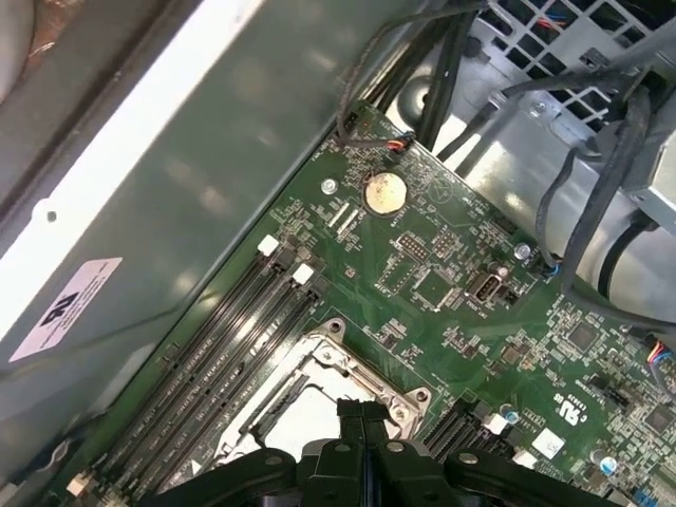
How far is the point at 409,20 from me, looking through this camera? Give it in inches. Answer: 6.8 in
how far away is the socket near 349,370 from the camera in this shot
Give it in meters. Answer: 0.207 m
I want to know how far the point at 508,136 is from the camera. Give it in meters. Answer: 0.222 m
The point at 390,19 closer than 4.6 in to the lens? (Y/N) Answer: N
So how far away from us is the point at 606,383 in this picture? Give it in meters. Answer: 0.211 m
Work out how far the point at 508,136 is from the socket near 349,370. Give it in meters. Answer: 0.148 m
